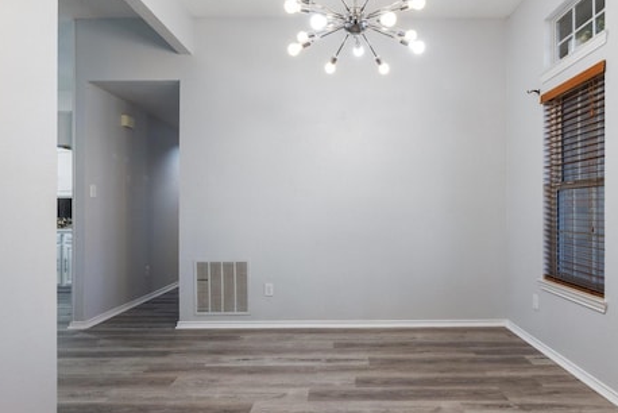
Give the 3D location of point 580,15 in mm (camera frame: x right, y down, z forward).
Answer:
(2068, -1451, 3053)

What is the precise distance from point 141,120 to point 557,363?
5397mm

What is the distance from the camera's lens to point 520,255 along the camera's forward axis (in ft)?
12.7

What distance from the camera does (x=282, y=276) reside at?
14.3 ft

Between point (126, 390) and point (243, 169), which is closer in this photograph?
point (126, 390)

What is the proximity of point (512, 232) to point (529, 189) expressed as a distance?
0.56 m

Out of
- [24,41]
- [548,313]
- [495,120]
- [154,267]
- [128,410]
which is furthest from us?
[154,267]

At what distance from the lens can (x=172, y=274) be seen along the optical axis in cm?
670

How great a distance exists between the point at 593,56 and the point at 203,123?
345 cm

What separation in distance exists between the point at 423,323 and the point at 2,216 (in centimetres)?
356

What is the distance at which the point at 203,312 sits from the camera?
4.42m

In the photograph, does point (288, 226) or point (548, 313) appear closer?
point (548, 313)

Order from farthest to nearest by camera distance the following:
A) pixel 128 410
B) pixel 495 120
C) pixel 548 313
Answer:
pixel 495 120
pixel 548 313
pixel 128 410

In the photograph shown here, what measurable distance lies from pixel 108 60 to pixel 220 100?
1212 mm

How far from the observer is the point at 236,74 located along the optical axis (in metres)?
4.41

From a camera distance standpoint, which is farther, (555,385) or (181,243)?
(181,243)

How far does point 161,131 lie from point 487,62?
4.52 metres

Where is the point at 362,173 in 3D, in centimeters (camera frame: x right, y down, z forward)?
(56, -34, 429)

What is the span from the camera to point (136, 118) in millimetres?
5608

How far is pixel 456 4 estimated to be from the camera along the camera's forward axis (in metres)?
3.94

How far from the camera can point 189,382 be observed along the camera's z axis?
2998mm

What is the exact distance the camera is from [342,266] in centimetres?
432

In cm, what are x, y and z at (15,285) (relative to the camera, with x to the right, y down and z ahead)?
(-138, 38, 213)
